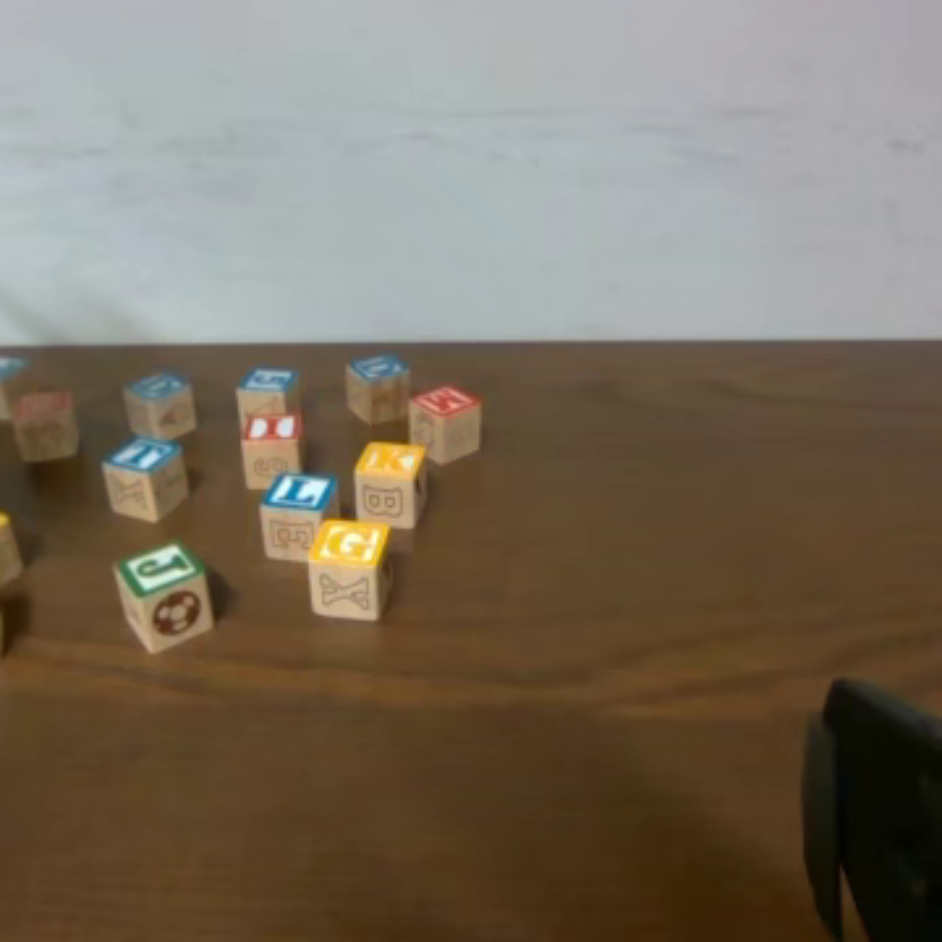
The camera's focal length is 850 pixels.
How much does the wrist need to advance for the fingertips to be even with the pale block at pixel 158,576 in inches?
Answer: 8.8
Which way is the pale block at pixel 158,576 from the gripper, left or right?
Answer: left
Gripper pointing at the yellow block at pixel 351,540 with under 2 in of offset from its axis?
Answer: no
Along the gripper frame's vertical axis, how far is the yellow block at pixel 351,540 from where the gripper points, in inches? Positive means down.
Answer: 4.2
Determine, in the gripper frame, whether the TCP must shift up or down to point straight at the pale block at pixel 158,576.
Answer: down
